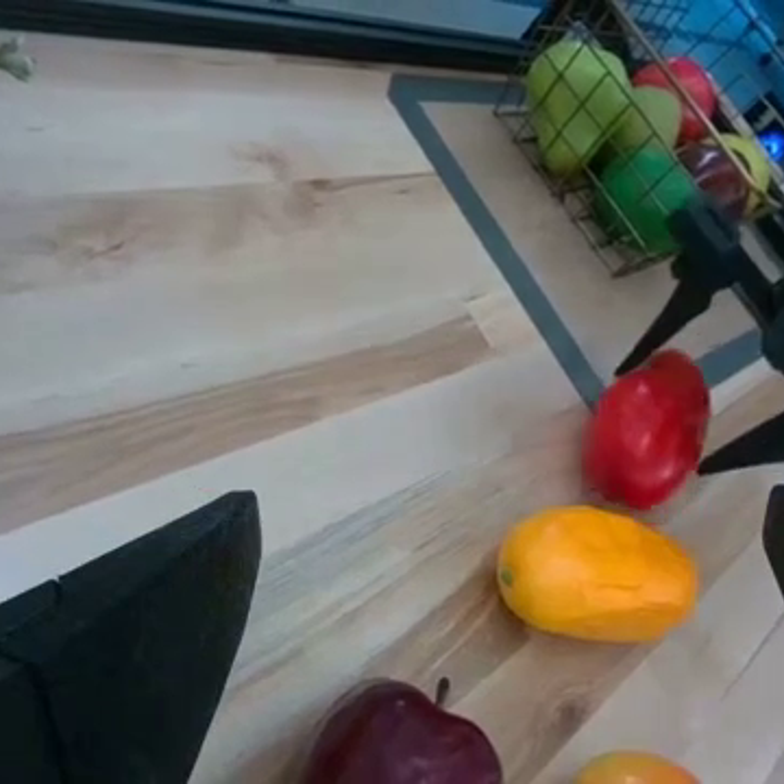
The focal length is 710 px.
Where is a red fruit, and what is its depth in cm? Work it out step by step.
Pixel: (647, 427)
Opposite edges: (598, 411), (701, 445)
Apparent size = sqrt((701 - 598)^2 + (445 - 411)^2) = 108 px
True size: about 5.8 cm
Depth = focal length * true size / apparent size = 710 * 5.8 / 108 = 38.1 cm
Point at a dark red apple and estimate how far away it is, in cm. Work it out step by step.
Pixel: (390, 741)
Opposite edges: (319, 731), (482, 731)
Apparent size = 482 - 319 = 163 px
True size: about 5.3 cm
Depth = focal length * true size / apparent size = 710 * 5.3 / 163 = 23.1 cm
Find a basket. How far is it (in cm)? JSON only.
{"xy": [628, 166], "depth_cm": 50.4}
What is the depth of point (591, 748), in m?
0.317
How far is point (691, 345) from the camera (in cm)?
54.3
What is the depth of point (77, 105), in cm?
32.7
